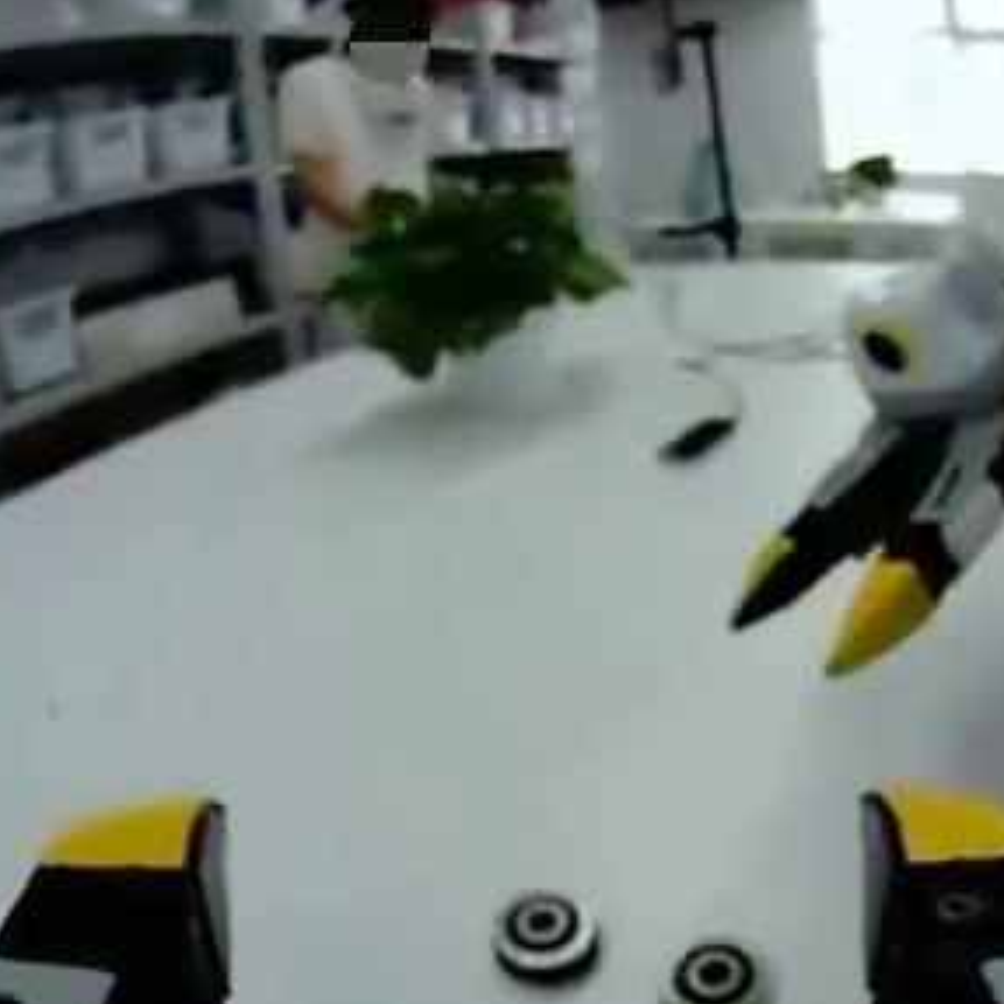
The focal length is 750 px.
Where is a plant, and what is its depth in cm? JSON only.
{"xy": [453, 264], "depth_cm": 81.9}
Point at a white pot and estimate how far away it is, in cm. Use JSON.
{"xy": [512, 372], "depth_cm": 91.6}
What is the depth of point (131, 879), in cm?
7.9
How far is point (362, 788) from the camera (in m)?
0.368
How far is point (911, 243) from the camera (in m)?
2.838
